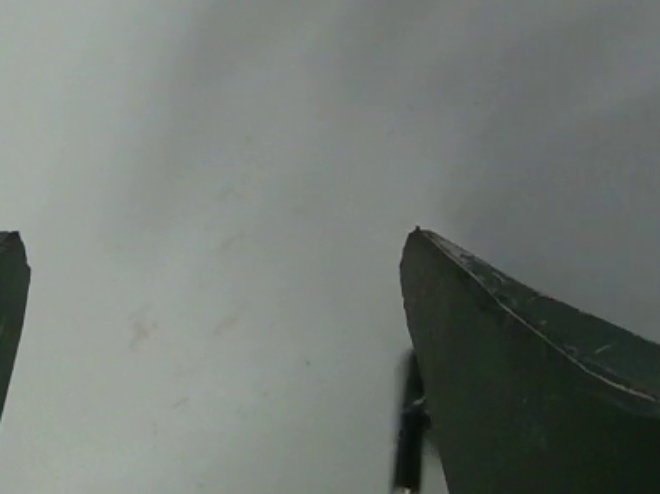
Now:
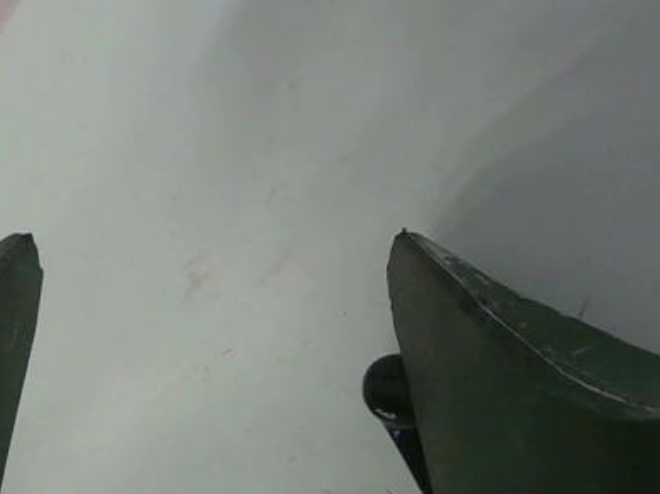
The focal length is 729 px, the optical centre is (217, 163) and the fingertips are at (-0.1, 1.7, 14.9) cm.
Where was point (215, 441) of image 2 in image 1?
out of view
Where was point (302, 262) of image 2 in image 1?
[260, 311]
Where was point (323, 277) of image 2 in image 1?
[283, 326]
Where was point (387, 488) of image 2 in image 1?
out of view
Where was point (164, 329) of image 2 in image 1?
[106, 382]
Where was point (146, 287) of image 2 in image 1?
[84, 338]
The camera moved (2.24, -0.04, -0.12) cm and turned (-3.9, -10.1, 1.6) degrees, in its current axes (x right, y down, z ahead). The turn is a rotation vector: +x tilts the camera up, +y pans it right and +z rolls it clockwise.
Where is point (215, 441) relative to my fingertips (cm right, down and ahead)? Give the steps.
Same point in image 1: out of view, so can't triangulate
Depth by eye ≈ 19.2 cm
Right of the camera = (x − centre x) × depth / focal length = (215 − 217) × 19.2 / 729 = -0.1 cm
Down from the camera = (y − centre y) × depth / focal length = (441 − 163) × 19.2 / 729 = 7.3 cm
Offset = (right, down, depth) − fingertips = (-0.1, 7.3, 19.2) − (-0.1, 1.7, 14.9) = (0.0, 5.6, 4.3) cm
Between the fingers? no
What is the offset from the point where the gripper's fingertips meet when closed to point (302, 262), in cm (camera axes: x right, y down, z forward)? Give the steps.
Same point in image 1: (260, 311)
Lens distortion: small
Corrected for the turn = (260, 311) rotated by (3.9, 10.1, -1.6) degrees = (394, 260)
Disparity in x = 394 − 302 = 92 px
Pixels from centre = 394 − 217 = 177 px
Depth = (focal length × move right − pixels from centre × move ahead) / disparity = (729 × 2.24 − 177 × (-0.12)) / 92 = (1632.96 − (-21.24)) / 92 = 1654.2 / 92 = 18.0 cm
Right of the camera = (x − centre x) × depth / focal length = (302 − 217) × 18.0 / 729 = 2.1 cm
Down from the camera = (y − centre y) × depth / focal length = (262 − 163) × 18.0 / 729 = 2.4 cm
Offset = (right, down, depth) − fingertips = (2.1, 2.4, 18.0) − (-0.1, 1.7, 14.9) = (2.2, 0.7, 3.1) cm
Between the fingers? no
